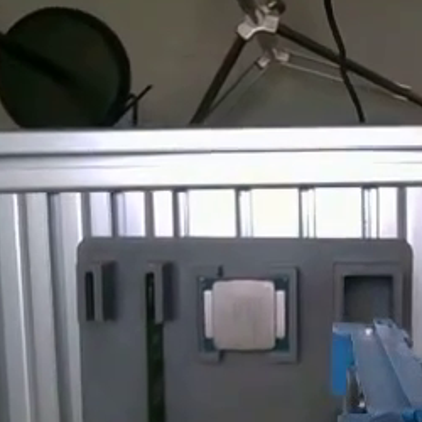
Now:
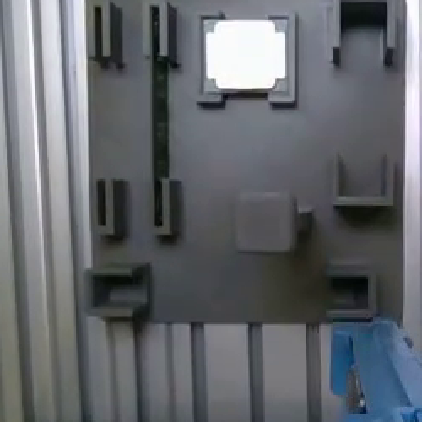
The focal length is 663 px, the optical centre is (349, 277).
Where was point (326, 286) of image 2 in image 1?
out of view
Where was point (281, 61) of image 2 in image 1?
[282, 320]
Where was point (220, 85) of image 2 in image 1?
[218, 344]
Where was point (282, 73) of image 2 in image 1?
[283, 332]
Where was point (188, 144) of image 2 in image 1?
[185, 397]
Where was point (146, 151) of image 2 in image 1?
[141, 405]
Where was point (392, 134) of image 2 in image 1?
hidden
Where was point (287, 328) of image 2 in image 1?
out of view
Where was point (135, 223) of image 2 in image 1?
out of view
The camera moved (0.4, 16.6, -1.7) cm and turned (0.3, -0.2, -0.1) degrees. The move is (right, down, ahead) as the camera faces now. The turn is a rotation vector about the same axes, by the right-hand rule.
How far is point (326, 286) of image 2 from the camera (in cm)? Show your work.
Same point in image 1: out of view, so can't triangulate
Depth by eye ≈ 44.4 cm
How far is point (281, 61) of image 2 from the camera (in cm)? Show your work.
Same point in image 1: (282, 320)
Lens distortion: small
Corrected for the turn = (282, 320) rotated by (-0.3, 0.2, 0.1) degrees = (284, 323)
Shift in y = 323 − 61 = 262 px
Pixels from centre = 323 − 277 = 46 px
Depth = (focal length × move down − pixels from centre × move ahead) / shift = (663 × 16.6 − 46 × (-1.7)) / 262 = (11005.8 − (-78.2)) / 262 = 11084 / 262 = 42.3 cm
